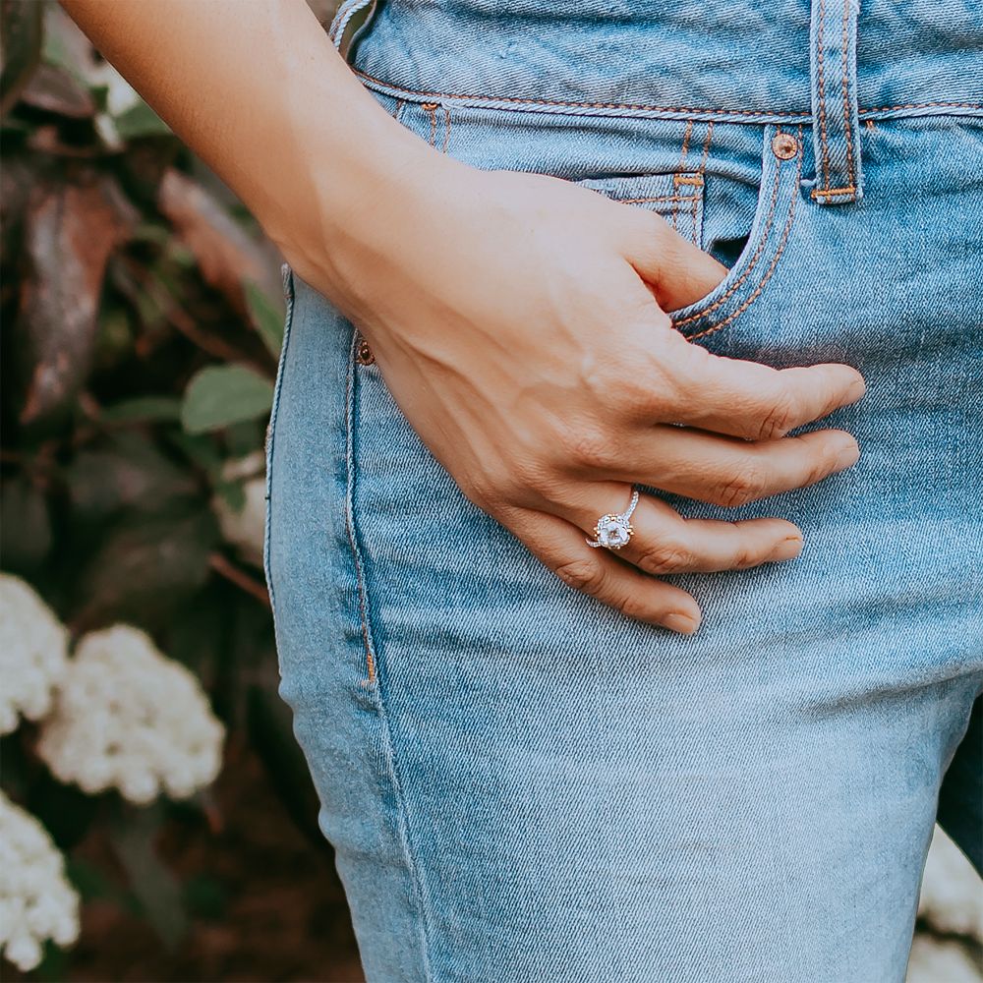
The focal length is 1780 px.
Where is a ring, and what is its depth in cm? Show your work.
Location: (614, 527)
Endpoints: (599, 546), (637, 489)
Apparent size = sqrt((637 - 599)^2 + (546 - 489)^2) = 69 px
Physical size ≈ 2.0 cm
Distance = focal length * physical size / apparent size = 1780 * 2.0 / 69 = 51.6 cm
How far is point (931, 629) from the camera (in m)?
0.548
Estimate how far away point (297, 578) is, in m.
0.566
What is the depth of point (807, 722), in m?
0.536
